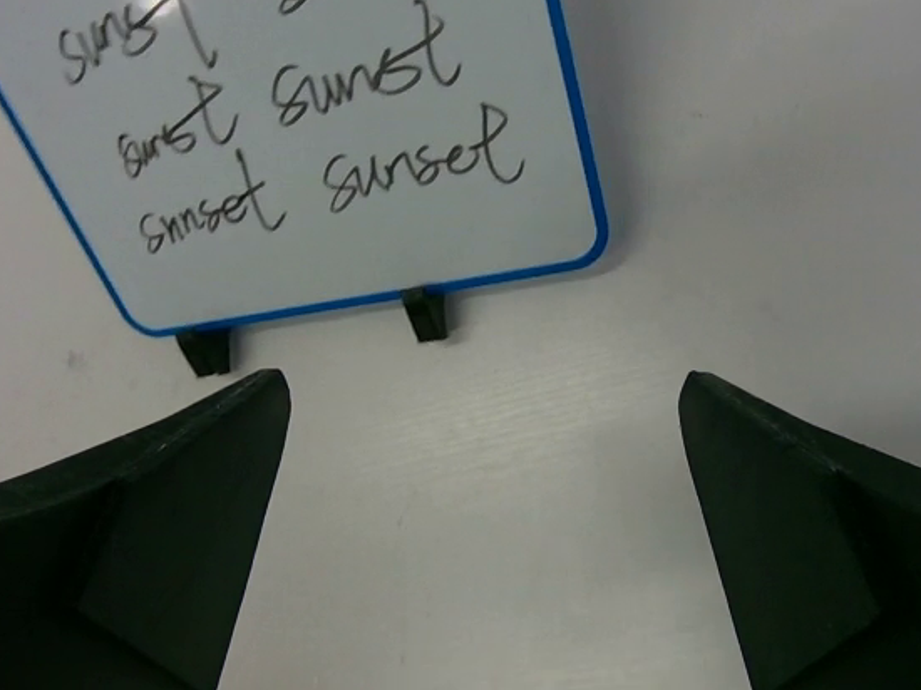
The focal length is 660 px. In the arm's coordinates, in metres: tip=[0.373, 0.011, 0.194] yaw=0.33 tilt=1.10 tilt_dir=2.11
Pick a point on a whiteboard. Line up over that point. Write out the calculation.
Whiteboard: at (283, 102)
Going straight down, the gripper lands at: (620, 400)
Gap right in the image: about -0.139 m
Gap up in the image: about 0.138 m
Image right, in the arm's axes = (cos(yaw), sin(yaw)) = (cos(0.33), sin(0.33)) = (0.946, 0.324)
Image up, in the arm's axes = (-sin(yaw), cos(yaw)) = (-0.324, 0.946)
Move = gap right * image right + gap up * image up = -0.139 * (0.946, 0.324) + 0.138 * (-0.324, 0.946) = (-0.176, 0.086) m
Goal = tip + move = (0.373, 0.011) + (-0.176, 0.086) = (0.197, 0.097) m
Length of the move = sqrt((-0.176)^2 + 0.086^2) = 0.196 m
Lined up to begin with (within 0.02 m)? 0.196 >= 0.02, so no
